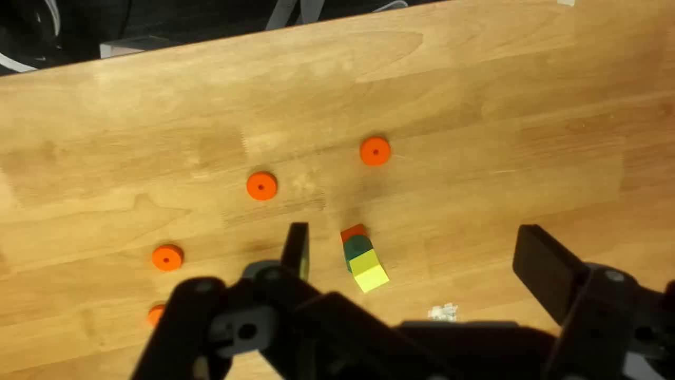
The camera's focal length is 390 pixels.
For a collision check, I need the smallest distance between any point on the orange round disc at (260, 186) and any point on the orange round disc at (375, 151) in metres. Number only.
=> 0.110
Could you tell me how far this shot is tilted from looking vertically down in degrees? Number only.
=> 25
